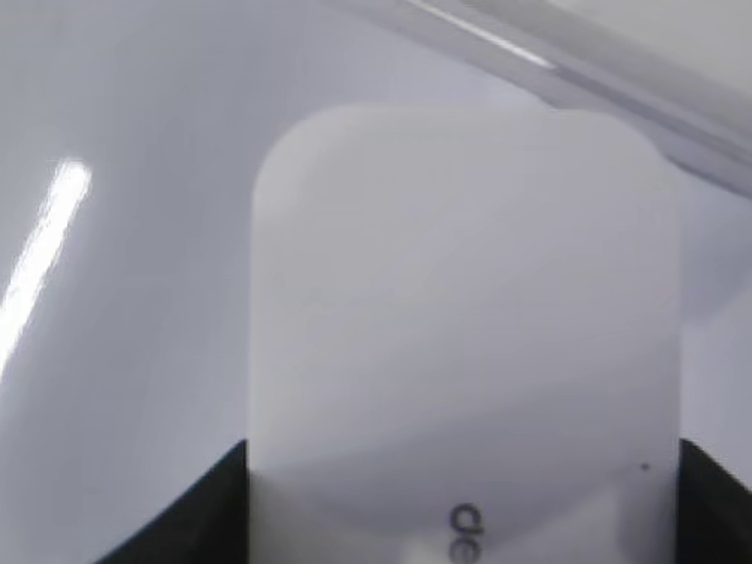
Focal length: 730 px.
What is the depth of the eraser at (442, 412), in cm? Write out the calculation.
Physical span ≈ 6.1 cm
Opposite edges: (250, 412), (677, 412)
Apparent span = 677 - 250 = 427 px
Distance = focal length × physical span / apparent span = 730 × 6.1 / 427 = 10.4 cm
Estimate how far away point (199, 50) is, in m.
0.250
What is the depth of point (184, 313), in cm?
25.8
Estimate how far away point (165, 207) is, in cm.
25.6
